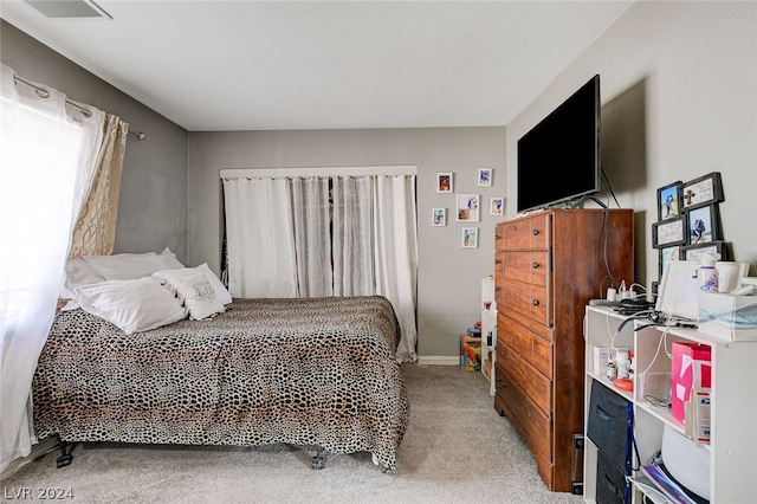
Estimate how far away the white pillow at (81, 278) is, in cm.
220.3
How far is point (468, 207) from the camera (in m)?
3.69
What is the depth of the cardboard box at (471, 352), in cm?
351.4
